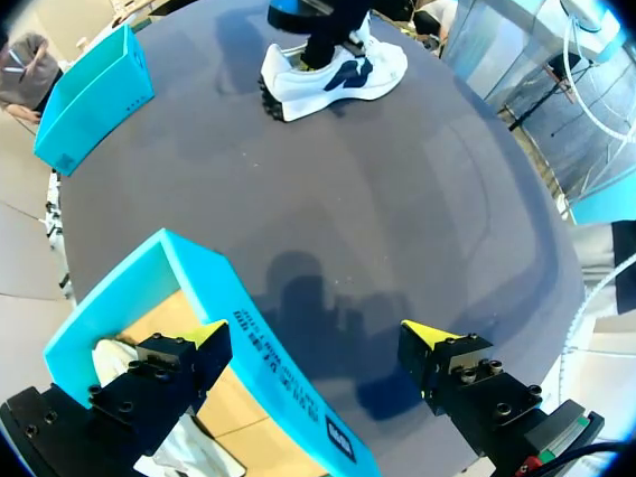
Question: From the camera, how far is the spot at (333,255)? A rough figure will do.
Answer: 12 in.

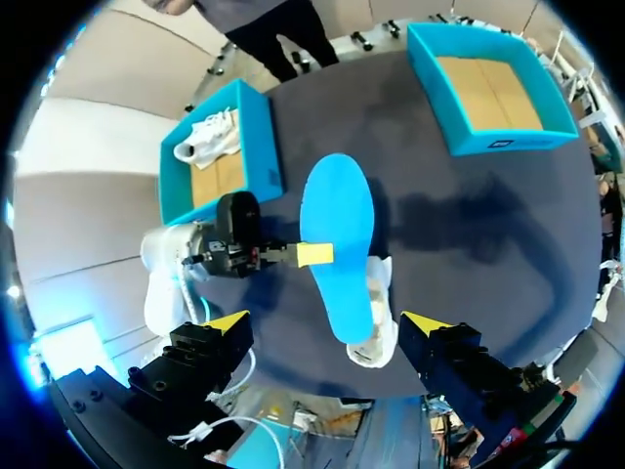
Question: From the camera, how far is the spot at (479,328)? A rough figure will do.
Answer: 15 in.

